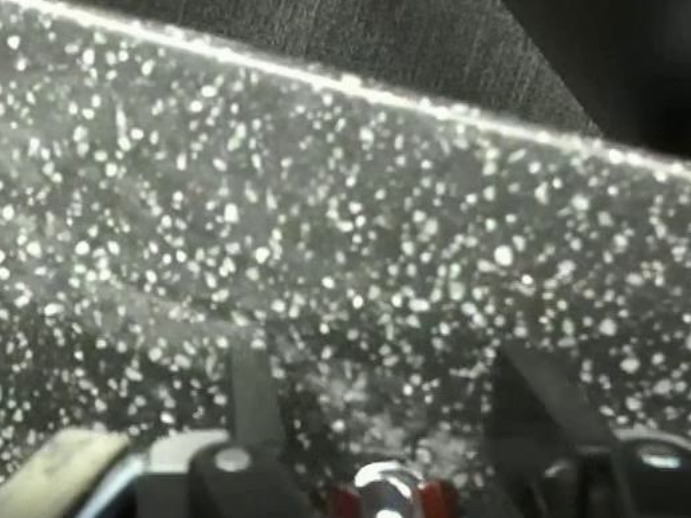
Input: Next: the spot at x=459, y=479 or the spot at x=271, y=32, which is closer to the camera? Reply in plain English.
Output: The spot at x=459, y=479 and the spot at x=271, y=32 differ in depth, and the closer of them is the spot at x=459, y=479.
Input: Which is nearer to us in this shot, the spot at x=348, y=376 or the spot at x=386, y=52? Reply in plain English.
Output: From the camera's viewpoint, the closer of the spot at x=348, y=376 and the spot at x=386, y=52 is the spot at x=348, y=376.
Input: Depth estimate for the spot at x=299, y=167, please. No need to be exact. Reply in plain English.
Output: The depth of the spot at x=299, y=167 is 176 mm.
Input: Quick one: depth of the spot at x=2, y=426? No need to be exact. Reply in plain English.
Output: From the look of it, the spot at x=2, y=426 is 191 mm from the camera.
